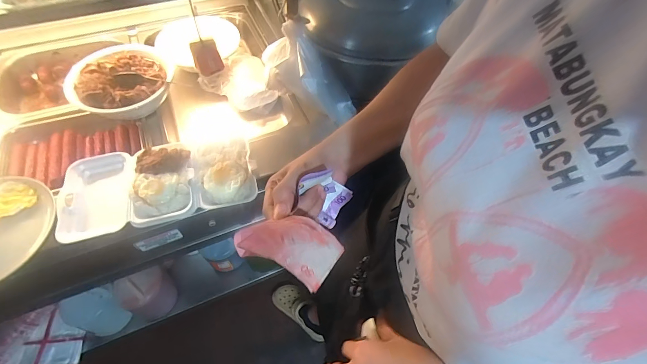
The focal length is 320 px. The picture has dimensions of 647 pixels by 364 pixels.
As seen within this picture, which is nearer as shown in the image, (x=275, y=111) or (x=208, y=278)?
(x=275, y=111)

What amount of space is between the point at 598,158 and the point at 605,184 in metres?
0.014

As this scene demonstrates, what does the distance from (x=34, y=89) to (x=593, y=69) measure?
43.98 inches

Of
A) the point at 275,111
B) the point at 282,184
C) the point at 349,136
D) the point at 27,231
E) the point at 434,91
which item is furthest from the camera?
the point at 275,111

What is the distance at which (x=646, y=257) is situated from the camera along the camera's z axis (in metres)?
0.138

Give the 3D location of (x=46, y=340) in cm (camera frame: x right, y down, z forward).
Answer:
(-86.8, 49.6, 100.6)

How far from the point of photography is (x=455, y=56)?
25.9 cm

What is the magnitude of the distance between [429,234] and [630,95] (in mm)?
133

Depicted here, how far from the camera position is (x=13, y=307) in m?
0.676

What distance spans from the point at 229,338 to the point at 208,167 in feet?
2.765

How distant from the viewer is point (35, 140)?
717 millimetres

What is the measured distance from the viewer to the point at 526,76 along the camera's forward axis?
205mm

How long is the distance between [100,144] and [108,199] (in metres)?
0.198

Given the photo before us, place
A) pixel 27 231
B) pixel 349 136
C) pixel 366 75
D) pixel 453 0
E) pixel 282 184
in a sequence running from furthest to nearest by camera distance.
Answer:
pixel 453 0, pixel 366 75, pixel 27 231, pixel 349 136, pixel 282 184

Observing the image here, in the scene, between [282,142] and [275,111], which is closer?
[282,142]

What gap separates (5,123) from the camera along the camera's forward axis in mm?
721

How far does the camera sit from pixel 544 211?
6.93 inches

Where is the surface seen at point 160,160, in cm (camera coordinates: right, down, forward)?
(-30.8, -4.0, 60.8)

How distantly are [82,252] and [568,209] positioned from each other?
761 millimetres

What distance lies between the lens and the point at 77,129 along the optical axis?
74.2cm

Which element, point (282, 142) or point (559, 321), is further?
point (282, 142)

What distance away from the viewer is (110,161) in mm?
637

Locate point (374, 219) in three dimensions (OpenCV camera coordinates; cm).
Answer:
(7.3, 5.4, 46.0)
